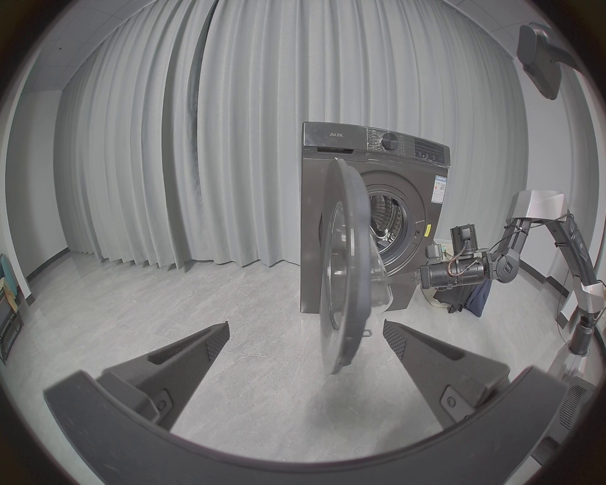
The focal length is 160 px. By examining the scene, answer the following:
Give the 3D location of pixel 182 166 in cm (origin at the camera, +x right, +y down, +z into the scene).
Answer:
(-81.3, -51.2, 89.5)

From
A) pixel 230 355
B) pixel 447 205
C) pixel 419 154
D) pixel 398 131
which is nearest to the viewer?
pixel 419 154

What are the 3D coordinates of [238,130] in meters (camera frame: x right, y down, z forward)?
(-0.415, -0.724, 0.897)

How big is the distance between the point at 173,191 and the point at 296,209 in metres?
0.881

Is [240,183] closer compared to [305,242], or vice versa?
[305,242]

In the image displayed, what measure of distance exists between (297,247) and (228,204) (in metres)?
0.570

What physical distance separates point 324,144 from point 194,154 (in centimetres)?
94.0

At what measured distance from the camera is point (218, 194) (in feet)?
3.439

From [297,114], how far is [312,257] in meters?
0.853

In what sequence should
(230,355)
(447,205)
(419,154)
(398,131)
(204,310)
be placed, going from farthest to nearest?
1. (447,205)
2. (398,131)
3. (204,310)
4. (230,355)
5. (419,154)

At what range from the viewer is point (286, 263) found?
1.264 meters

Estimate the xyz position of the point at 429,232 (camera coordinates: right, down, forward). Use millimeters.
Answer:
(540, -40, 592)

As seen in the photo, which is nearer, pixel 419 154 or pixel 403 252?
pixel 419 154

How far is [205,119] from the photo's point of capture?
82.3 centimetres

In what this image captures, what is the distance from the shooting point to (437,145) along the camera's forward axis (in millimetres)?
456

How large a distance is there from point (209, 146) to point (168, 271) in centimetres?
98.7

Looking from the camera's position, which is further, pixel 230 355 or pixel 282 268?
pixel 282 268

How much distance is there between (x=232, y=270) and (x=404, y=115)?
1661 mm

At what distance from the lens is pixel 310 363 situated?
1.811 ft

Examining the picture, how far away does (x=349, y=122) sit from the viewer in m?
0.881

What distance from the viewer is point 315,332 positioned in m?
0.698

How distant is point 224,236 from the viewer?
116.0 cm

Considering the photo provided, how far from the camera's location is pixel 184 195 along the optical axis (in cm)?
98.0
